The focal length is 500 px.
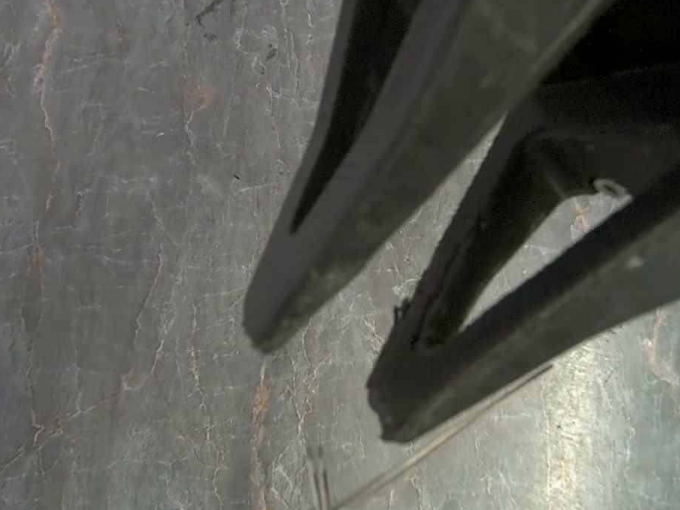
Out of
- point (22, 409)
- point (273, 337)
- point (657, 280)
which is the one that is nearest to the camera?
point (657, 280)

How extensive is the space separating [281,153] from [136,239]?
5.20 inches

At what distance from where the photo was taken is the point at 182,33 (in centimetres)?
44.8

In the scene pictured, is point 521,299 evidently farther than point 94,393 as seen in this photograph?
No

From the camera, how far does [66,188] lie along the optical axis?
409 mm

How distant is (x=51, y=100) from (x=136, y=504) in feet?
1.05

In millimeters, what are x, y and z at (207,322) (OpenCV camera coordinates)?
(-100, 48, 375)

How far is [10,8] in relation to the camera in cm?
46.2

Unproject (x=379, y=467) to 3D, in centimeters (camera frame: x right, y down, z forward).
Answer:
(2.7, 13.8, 34.3)

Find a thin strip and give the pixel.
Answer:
(446, 435)

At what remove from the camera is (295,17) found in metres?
0.45

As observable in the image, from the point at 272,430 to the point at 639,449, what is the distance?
0.25 metres

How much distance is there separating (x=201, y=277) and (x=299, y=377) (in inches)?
4.13

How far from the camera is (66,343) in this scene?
0.37 m

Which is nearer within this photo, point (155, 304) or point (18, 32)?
point (155, 304)

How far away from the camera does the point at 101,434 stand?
35.4 cm

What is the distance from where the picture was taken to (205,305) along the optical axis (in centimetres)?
37.9

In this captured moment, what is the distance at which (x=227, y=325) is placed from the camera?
0.37 metres
